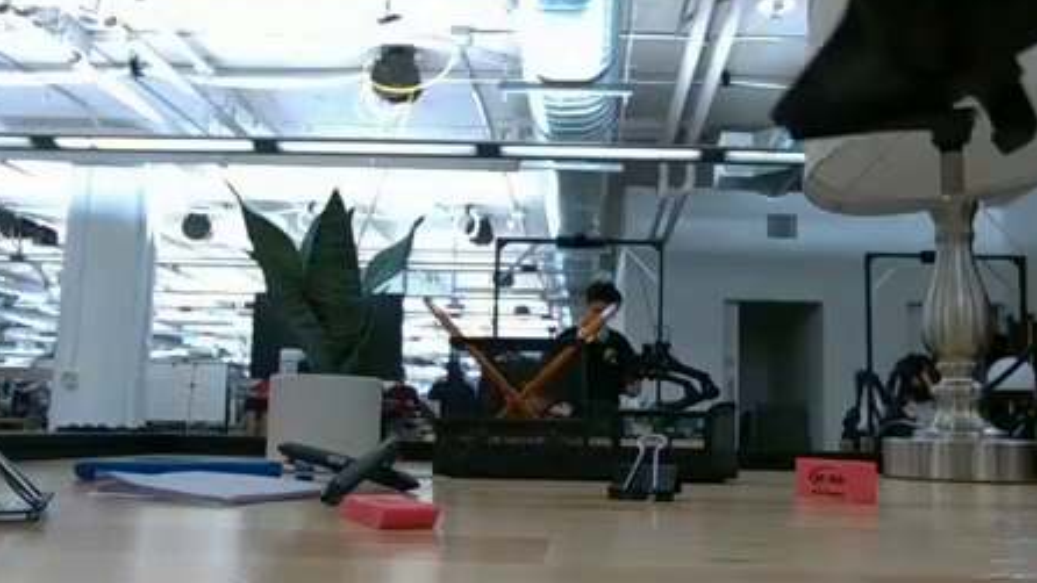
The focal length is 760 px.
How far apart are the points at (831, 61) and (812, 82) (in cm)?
1.2
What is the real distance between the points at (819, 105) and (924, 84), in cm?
5.1
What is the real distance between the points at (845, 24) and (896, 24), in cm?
5.9
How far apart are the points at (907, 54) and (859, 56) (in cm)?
2.6
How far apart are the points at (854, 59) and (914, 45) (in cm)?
3.2
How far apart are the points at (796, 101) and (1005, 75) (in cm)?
9.1
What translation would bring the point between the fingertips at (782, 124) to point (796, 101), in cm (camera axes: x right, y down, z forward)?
0.1, -0.5, -2.2
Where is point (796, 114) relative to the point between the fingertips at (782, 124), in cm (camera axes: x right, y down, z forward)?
0.1, 0.2, -2.2
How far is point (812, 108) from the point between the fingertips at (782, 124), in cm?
3.2
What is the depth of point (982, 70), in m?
0.37
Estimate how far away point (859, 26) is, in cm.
34.9
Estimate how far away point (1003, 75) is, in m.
0.34
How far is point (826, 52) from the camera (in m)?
0.36
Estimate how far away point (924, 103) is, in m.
0.36
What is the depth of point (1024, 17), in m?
0.31
